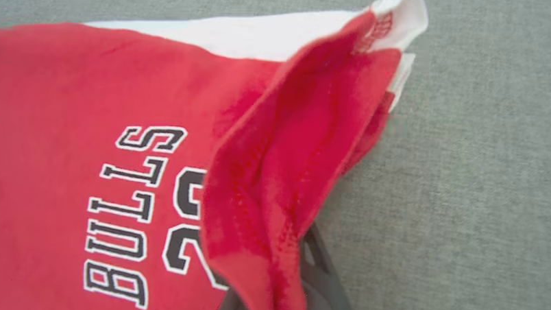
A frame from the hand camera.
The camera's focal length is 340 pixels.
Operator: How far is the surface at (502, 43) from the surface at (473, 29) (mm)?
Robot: 15
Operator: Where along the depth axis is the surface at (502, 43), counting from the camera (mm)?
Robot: 149
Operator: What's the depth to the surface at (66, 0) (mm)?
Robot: 218
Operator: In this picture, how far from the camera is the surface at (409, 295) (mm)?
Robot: 104
